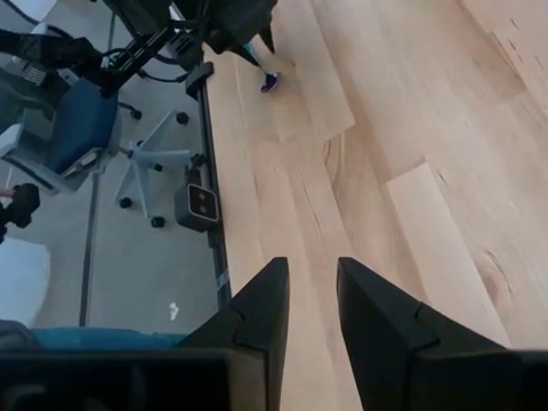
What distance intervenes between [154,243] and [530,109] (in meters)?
2.01

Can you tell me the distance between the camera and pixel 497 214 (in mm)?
283

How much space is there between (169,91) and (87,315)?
5.074 feet

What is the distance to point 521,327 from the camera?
25.1cm

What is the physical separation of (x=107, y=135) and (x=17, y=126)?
347 mm

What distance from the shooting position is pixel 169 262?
6.409 ft

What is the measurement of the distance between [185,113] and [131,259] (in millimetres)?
936

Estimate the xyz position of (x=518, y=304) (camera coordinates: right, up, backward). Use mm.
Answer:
(173, -70, -256)

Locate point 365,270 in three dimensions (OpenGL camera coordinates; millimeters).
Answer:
(24, -17, -97)

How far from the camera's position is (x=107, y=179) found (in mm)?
2672

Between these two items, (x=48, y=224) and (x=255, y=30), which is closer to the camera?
(x=255, y=30)

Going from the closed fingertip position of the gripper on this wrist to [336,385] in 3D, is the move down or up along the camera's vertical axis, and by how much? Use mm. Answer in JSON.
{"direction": "down", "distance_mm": 134}

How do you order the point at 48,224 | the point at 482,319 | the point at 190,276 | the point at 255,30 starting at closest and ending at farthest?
1. the point at 482,319
2. the point at 255,30
3. the point at 190,276
4. the point at 48,224

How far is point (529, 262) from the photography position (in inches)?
10.25

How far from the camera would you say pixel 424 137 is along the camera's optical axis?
1.116ft

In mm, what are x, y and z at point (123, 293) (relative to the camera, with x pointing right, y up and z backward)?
(-845, -498, -2094)

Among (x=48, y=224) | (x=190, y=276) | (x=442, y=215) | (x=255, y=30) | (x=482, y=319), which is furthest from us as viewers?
(x=48, y=224)

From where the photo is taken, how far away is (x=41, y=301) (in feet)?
8.50

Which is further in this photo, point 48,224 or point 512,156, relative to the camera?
point 48,224

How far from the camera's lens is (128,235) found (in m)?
2.27

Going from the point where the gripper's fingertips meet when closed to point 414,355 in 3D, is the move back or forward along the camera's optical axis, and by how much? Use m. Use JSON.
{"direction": "back", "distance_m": 0.048}

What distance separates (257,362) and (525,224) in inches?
11.29

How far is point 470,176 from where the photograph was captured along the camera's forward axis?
0.30 metres

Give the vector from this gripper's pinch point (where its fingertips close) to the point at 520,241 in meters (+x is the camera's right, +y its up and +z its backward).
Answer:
(0.169, -0.007, -0.160)

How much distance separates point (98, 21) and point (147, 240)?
2767mm

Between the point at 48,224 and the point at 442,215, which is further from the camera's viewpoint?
the point at 48,224

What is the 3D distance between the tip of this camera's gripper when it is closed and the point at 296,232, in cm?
28.3
